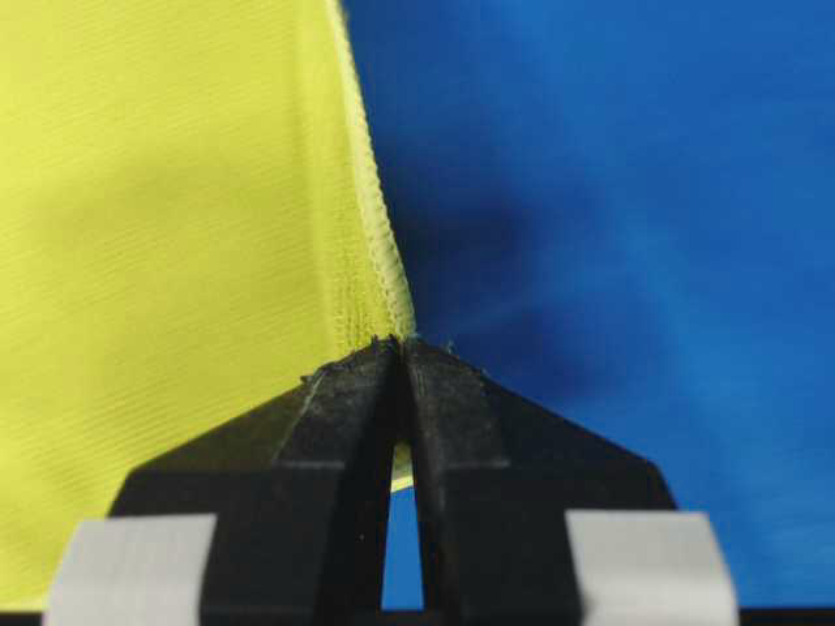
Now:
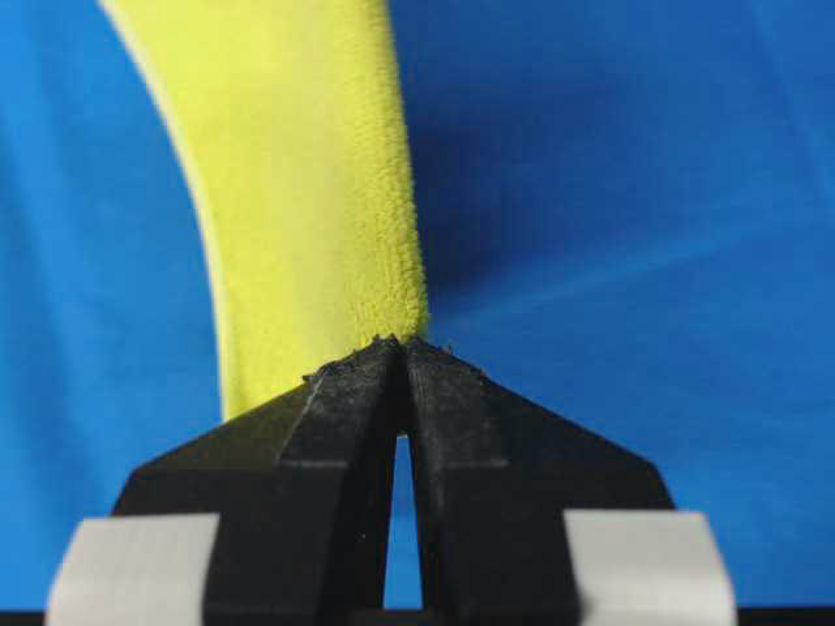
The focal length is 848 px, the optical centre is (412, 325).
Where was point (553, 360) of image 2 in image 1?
hidden
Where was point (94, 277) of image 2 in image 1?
out of view
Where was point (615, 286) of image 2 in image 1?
hidden
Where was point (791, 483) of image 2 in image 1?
out of view
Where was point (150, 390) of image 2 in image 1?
out of view
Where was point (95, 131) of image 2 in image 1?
out of view
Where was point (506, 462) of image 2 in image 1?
on the gripper
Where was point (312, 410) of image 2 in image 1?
on the gripper
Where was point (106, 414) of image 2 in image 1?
out of view
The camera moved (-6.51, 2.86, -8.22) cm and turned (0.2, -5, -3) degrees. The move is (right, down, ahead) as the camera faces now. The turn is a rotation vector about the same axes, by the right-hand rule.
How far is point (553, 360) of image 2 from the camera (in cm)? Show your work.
In image 1: hidden, so can't triangulate
Depth: about 29.7 cm
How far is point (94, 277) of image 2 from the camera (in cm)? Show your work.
In image 1: out of view, so can't triangulate
Depth: about 31.1 cm
